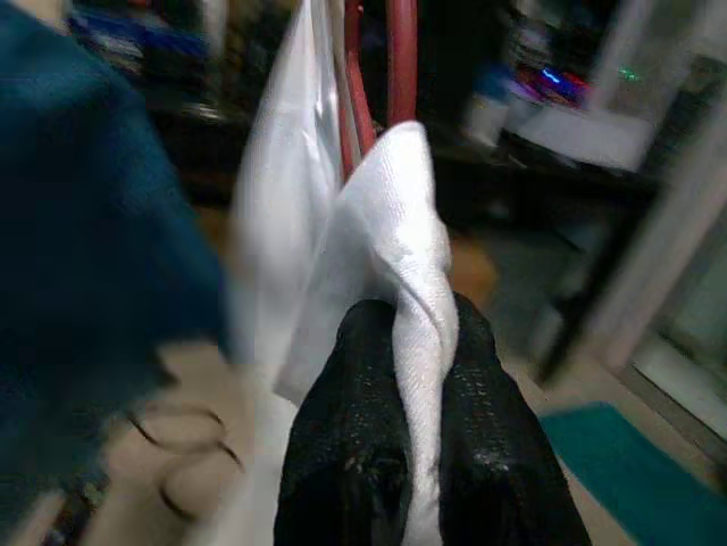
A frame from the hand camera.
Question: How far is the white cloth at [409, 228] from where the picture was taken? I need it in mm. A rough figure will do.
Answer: 74

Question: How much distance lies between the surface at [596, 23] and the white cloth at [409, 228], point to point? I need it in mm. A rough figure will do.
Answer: 1114

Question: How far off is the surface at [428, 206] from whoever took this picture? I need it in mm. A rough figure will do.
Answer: 76

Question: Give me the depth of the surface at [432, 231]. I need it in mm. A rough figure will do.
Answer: 73

